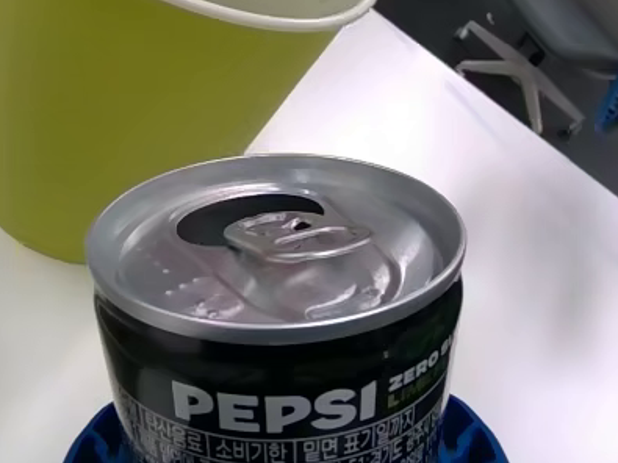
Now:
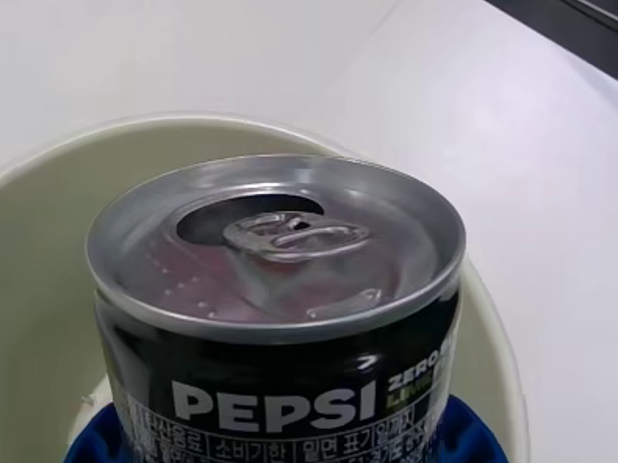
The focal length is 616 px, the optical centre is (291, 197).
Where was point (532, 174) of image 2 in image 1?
[358, 74]
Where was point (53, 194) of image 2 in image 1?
out of view
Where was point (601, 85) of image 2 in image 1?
[406, 41]
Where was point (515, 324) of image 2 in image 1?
[345, 152]
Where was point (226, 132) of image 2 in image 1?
out of view
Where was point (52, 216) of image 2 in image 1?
out of view
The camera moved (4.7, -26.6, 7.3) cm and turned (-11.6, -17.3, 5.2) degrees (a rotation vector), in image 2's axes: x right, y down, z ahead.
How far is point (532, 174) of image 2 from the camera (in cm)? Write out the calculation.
Match in image 1: (358, 74)
Lens distortion: small
With the camera's turn undone = (358, 74) rotated by (11.6, 17.3, -5.2) degrees = (551, -97)
Parallax in y = -97 − 174 = -271 px
Pixels from centre = -97 − 197 = -294 px
Depth = (focal length × move down − pixels from centre × move ahead) / parallax = (616 × (-26.6) − (-294) × 7.3) / (-271) = (-16385.6 − (-2146.2)) / (-271) = -14239.4 / (-271) = 52.5 cm
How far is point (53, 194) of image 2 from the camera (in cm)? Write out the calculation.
Match in image 1: out of view, so can't triangulate
Depth by eye ≈ 22.4 cm
